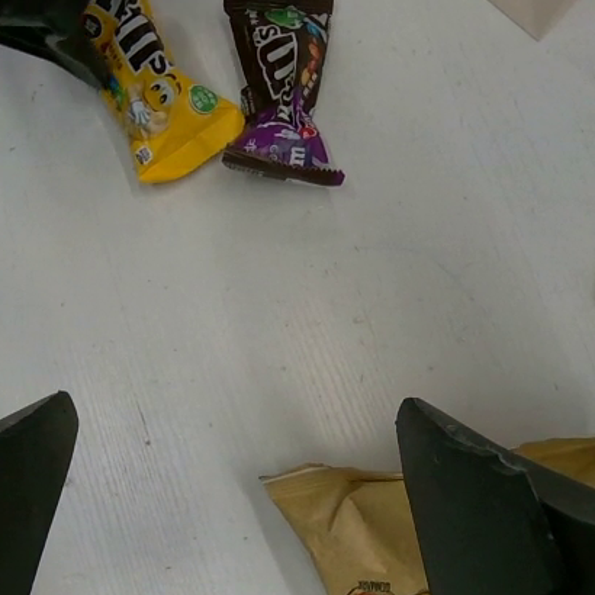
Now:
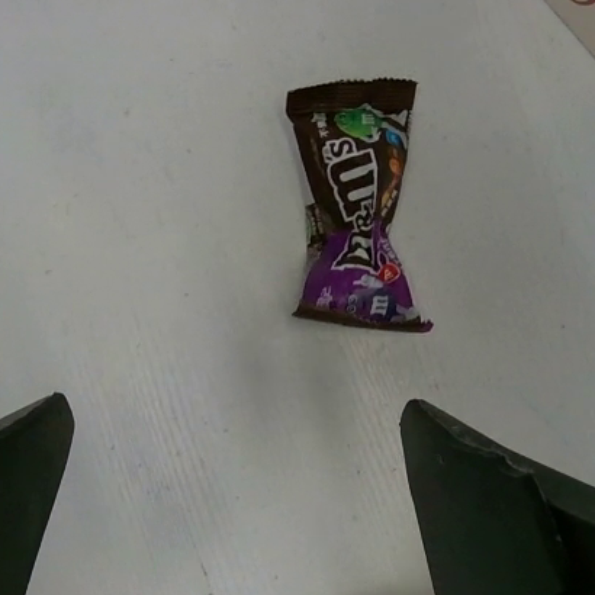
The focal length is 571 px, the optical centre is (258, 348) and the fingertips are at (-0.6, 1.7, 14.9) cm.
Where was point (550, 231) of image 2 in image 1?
[450, 117]
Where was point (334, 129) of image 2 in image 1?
[263, 19]
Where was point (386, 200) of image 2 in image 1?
[307, 80]
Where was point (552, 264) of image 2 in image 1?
[452, 144]
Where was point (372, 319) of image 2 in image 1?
[291, 167]
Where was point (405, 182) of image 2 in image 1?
[325, 72]
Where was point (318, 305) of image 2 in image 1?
[244, 151]
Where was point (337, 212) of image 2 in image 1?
[266, 91]
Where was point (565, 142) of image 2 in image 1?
[461, 47]
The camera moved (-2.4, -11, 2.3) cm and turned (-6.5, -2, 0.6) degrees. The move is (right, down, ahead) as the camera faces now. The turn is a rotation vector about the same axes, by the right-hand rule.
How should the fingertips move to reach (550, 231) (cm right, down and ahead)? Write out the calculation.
In image 1: (450, 117)
Lens distortion: small
Corrected for the turn = (450, 117) rotated by (6.5, 2, -0.6) degrees = (481, 32)
Parallax in y = 32 - 231 = -199 px
Pixels from centre = 32 - 348 = -316 px
Depth = (focal length * move down - pixels from centre * move ahead) / parallax = (571 * (-11) - (-316) * 2.3) / (-199) = (-6281 - (-726.8)) / (-199) = -5554.2 / (-199) = 27.9 cm
Right of the camera: about 14.4 cm
Down from the camera: about -5.8 cm
Offset = (right, down, depth) - fingertips = (14.4, -5.8, 27.9) - (-0.6, 1.7, 14.9) = (15.0, -7.5, 13.0) cm
Between the fingers? no
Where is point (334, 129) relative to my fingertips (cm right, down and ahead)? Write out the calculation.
In image 1: (263, 19)
Lens distortion: small
Corrected for the turn = (263, 19) rotated by (6.5, 2, -0.6) degrees = (280, -74)
Parallax in y = -74 - 129 = -203 px
Pixels from centre = -74 - 348 = -422 px
Depth = (focal length * move down - pixels from centre * move ahead) / parallax = (571 * (-11) - (-422) * 2.3) / (-203) = (-6281 - (-970.6)) / (-203) = -5310.4 / (-203) = 26.2 cm
Right of the camera = (x - centre x) * depth / focal length = (334 - 258) * 26.2 / 571 = 3.5 cm
Down from the camera = (y - centre y) * depth / focal length = (129 - 348) * 26.2 / 571 = -10.0 cm
Offset = (right, down, depth) - fingertips = (3.5, -10.0, 26.2) - (-0.6, 1.7, 14.9) = (4.1, -11.7, 11.3) cm
Between the fingers? no
